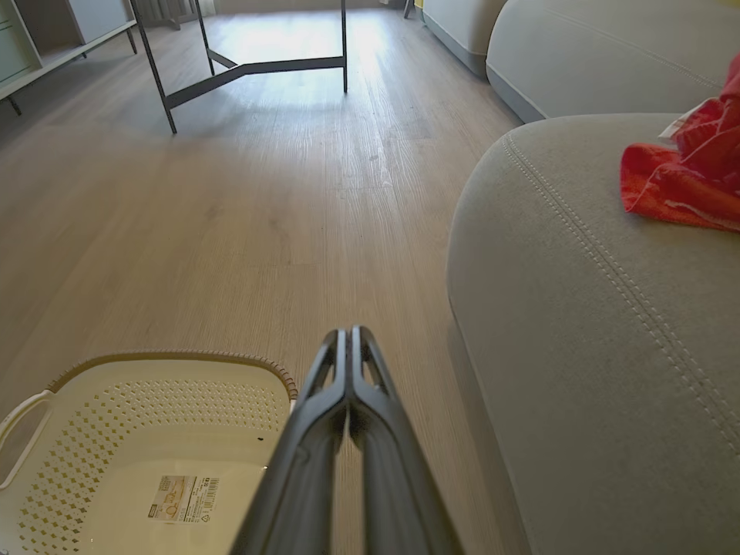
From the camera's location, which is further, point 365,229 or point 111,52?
point 111,52

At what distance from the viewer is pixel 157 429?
458 millimetres

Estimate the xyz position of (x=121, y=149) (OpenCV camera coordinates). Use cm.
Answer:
(-81.4, -42.2, 118.8)

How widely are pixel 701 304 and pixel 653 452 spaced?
0.090m

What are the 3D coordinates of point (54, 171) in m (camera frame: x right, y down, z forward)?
(-0.968, -0.326, 1.089)

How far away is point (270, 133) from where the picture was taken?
4.032ft

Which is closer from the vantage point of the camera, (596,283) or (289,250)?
(596,283)

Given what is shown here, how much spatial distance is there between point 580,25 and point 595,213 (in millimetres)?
807

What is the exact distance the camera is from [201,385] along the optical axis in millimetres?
416

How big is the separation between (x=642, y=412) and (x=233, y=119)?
56.04 inches

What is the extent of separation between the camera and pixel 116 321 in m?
0.668

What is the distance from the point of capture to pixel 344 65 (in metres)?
1.453

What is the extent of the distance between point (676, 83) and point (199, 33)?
2.652m

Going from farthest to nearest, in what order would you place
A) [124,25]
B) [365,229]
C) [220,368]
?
[124,25], [365,229], [220,368]

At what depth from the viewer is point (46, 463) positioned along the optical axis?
1.250 feet

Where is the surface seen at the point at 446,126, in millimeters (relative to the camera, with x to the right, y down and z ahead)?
(243, -481, 1232)

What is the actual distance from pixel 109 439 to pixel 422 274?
554 mm

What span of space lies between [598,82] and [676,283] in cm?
73.8

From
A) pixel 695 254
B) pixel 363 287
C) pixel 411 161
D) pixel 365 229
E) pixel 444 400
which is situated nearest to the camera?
pixel 695 254

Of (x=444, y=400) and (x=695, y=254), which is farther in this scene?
(x=444, y=400)

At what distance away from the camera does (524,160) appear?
37.8 centimetres

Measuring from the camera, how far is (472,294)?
0.467 metres

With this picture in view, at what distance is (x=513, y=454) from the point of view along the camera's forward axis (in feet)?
1.244
